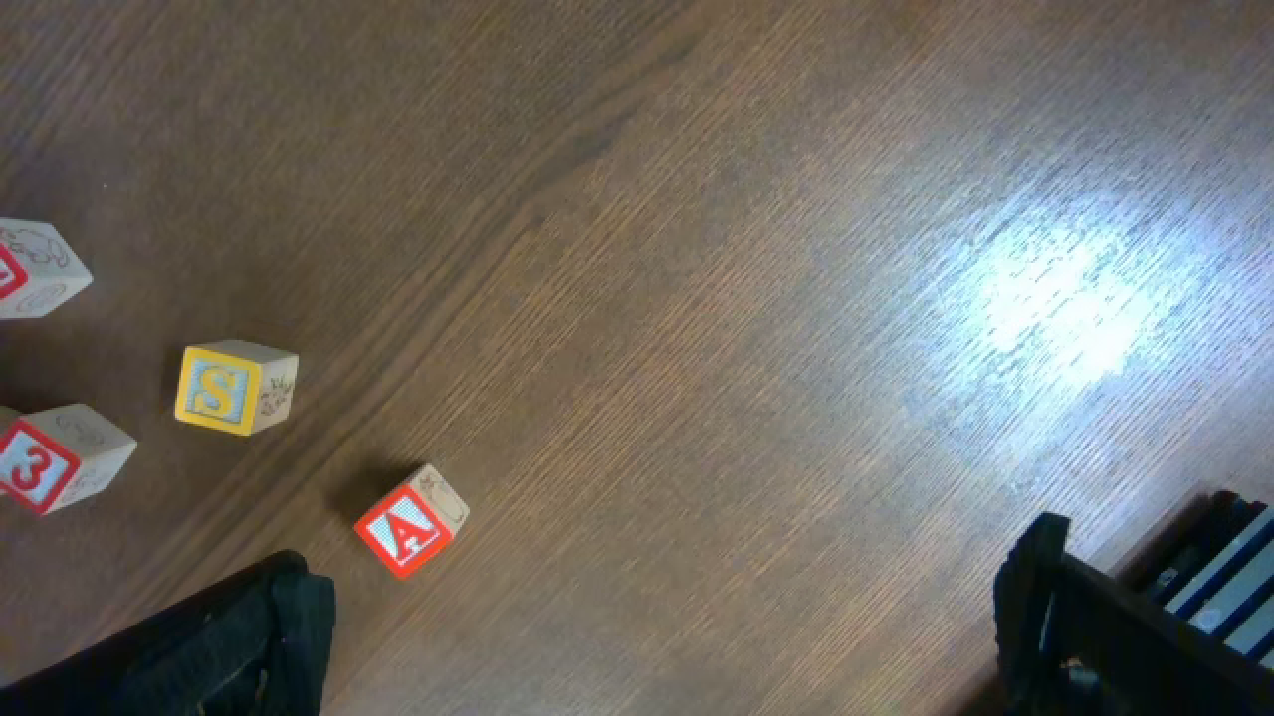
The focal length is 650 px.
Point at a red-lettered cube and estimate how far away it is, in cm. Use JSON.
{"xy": [413, 524], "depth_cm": 26.2}
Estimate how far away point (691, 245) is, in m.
0.281
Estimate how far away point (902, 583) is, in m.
0.304
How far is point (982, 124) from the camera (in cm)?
27.9
